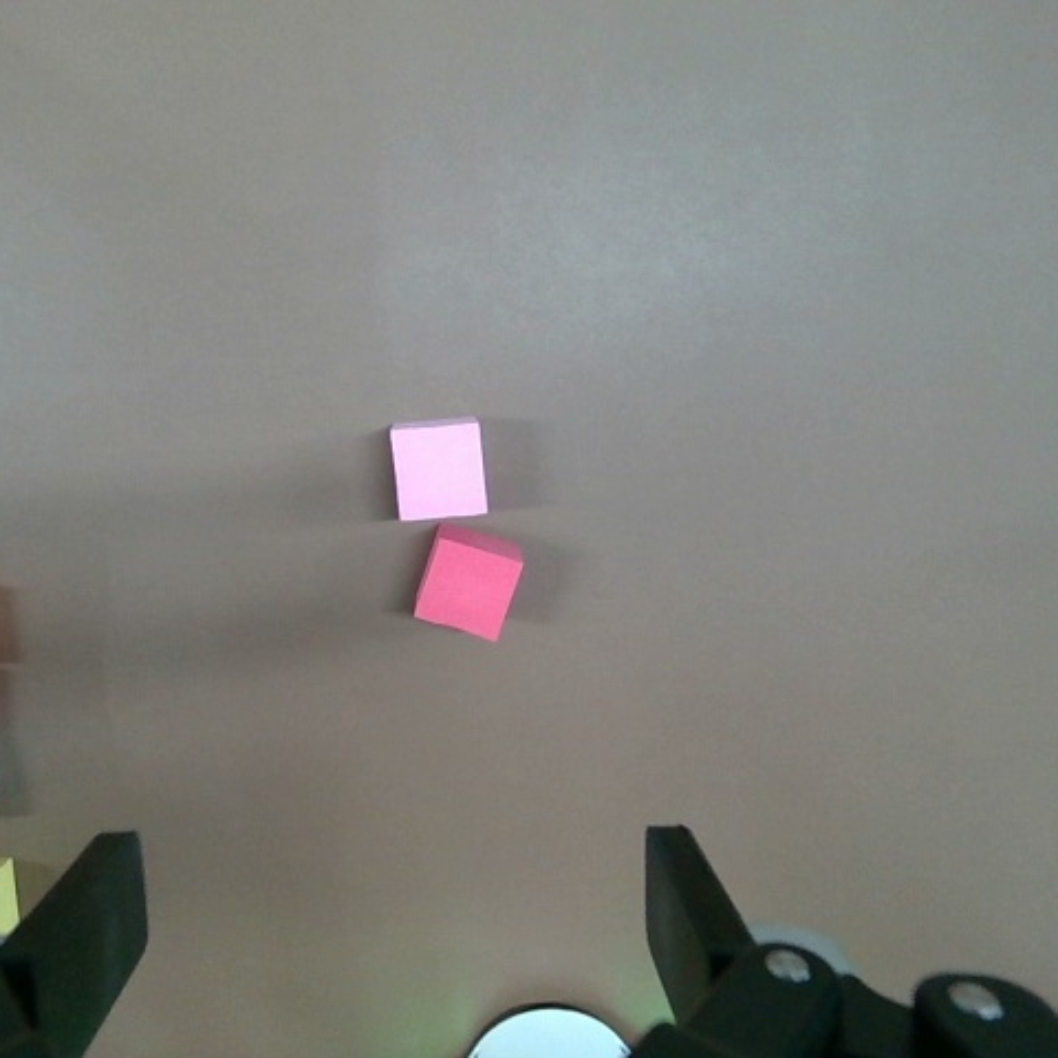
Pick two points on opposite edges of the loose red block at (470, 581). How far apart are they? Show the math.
True size ≈ 6.3 cm
Endpoints: (426, 568), (515, 596)
Size in the image = sqrt((515 - 426)^2 + (596 - 568)^2) = 93 px
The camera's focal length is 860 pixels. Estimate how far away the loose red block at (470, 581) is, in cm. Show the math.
Distance from the camera = focal length * true size / size in the image = 860 * 6.3 / 93 = 58.3 cm
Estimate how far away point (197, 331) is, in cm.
60.5
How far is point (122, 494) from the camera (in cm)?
63.0
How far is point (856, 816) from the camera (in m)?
0.681
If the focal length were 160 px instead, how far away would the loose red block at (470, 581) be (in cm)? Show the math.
Distance from the camera = focal length * true size / size in the image = 160 * 6.3 / 93 = 10.8 cm
